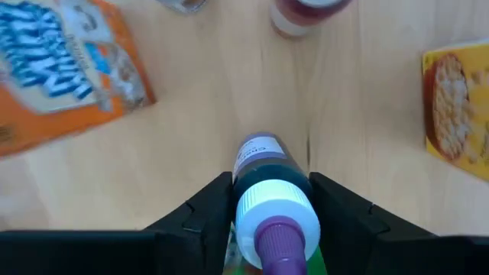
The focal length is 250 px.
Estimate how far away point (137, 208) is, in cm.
21.6
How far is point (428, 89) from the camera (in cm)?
16.5
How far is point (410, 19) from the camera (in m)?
0.160
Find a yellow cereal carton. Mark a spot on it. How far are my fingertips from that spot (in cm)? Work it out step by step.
Where the fingertips would meet: pixel (269, 183), depth ≈ 11.0 cm
Yellow cereal carton: pixel (455, 65), depth ≈ 13.7 cm
Forward = object depth - fingertip depth = 13.7 - 11.0 = 2.7 cm
Right of the fingertips ≈ 10.7 cm
Down from the fingertips ≈ -6.1 cm
Total distance = sqrt(forward^2 + right^2 + down^2) = sqrt(2.7^2 + 10.7^2 + (-6.1)^2) = 12.6 cm
